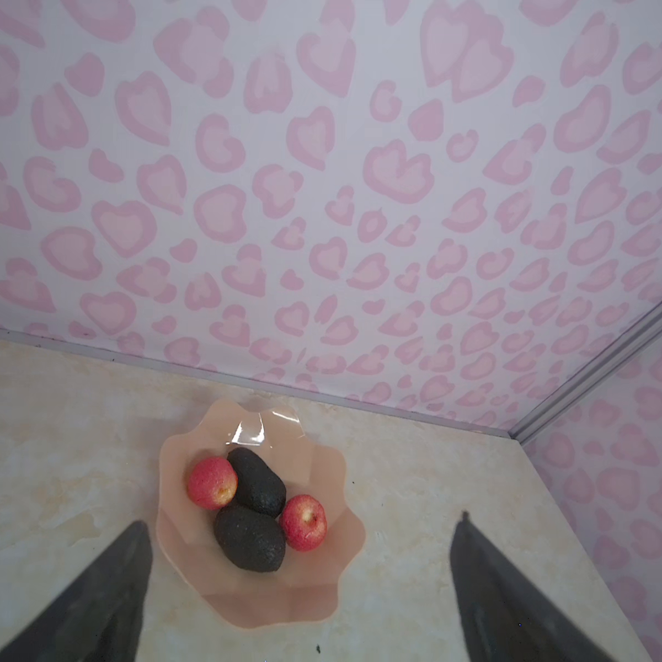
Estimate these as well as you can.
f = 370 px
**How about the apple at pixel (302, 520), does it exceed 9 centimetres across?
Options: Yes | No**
No

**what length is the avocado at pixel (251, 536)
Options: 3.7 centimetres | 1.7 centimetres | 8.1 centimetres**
8.1 centimetres

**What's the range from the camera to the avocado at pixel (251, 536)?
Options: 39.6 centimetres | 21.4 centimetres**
39.6 centimetres

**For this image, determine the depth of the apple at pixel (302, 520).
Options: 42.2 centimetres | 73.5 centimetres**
42.2 centimetres

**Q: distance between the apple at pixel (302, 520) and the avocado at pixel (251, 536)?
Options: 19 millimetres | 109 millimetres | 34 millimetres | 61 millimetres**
61 millimetres

